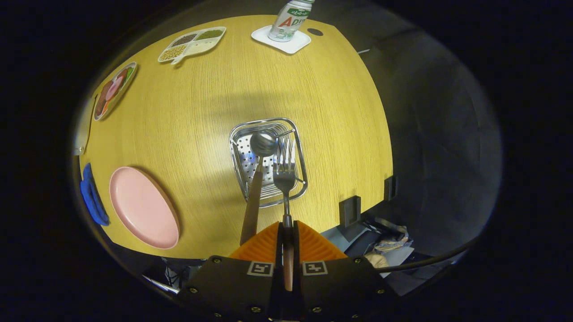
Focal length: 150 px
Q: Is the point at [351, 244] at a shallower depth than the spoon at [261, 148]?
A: no
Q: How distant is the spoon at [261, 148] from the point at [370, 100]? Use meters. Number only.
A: 0.344
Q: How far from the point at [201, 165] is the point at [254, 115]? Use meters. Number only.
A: 0.139
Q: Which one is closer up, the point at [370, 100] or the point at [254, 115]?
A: point at [254, 115]
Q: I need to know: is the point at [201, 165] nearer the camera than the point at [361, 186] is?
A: yes
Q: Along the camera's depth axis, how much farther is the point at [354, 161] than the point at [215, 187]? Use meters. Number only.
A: 0.087
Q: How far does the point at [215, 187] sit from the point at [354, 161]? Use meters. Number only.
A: 0.299
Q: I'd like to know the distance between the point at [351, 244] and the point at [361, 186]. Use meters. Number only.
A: 0.728
